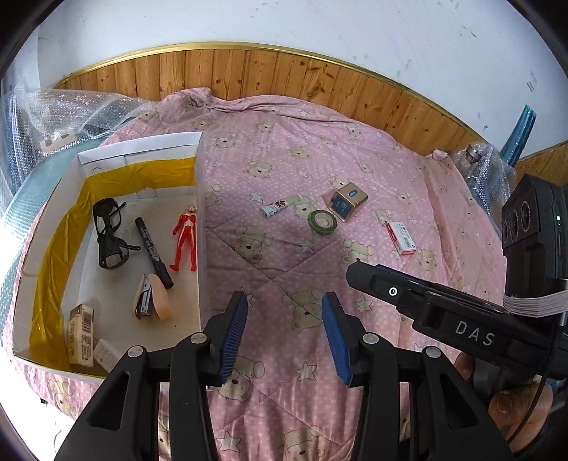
**Question:** Could you work out the distance between the pink bear-print quilt at <283, 405> and the green tape roll at <322, 221>, in millimetres?
**Answer:** The green tape roll at <322, 221> lies at a distance from the pink bear-print quilt at <283, 405> of about 292 mm.

**Question:** Let's figure out how wide the green tape roll is. In millimetres, please.
**Answer:** For the green tape roll, the width is 51 mm.

**Question:** Report the depth value at the green tape roll. In millimetres, please.
**Answer:** The green tape roll lies at roughly 376 mm from the camera.

**Question:** So how far away from us is the pink bear-print quilt in this picture, in millimetres?
**Answer:** The pink bear-print quilt sits 197 mm from the camera.

